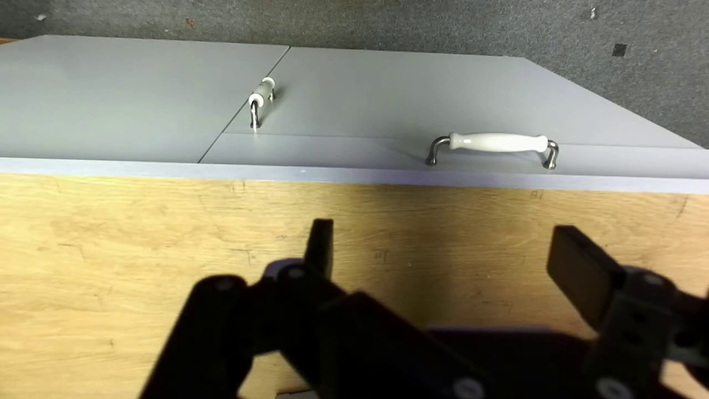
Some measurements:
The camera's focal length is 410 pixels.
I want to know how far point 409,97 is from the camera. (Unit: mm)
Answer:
Point 409,97 lies at roughly 590 mm from the camera.
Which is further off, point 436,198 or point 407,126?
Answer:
Of point 436,198 and point 407,126, the more remote from the camera is point 407,126.
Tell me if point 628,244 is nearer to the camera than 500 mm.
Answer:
Yes.
